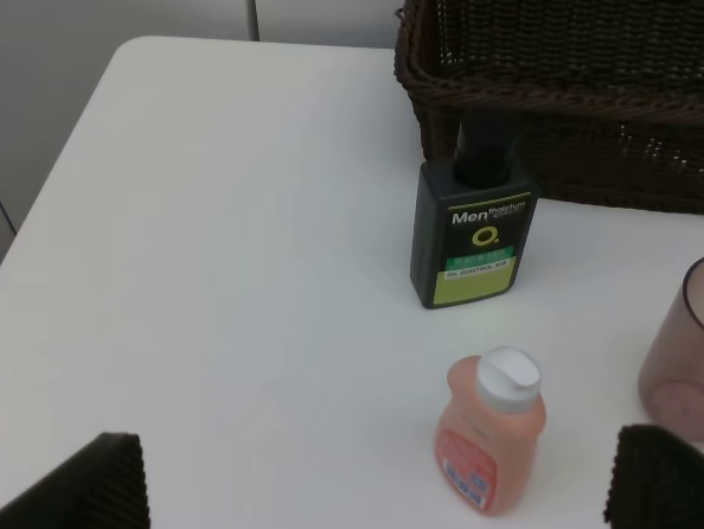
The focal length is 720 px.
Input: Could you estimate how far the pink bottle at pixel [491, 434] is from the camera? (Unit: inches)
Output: ~13.3 inches
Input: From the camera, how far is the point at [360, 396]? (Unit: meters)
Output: ~0.434 meters
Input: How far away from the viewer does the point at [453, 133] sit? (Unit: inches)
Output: ~19.3 inches
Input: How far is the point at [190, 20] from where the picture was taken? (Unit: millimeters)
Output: ~677 millimeters
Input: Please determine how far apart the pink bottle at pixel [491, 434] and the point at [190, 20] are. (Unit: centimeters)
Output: ~50.5 centimeters
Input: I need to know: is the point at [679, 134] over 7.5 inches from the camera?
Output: Yes
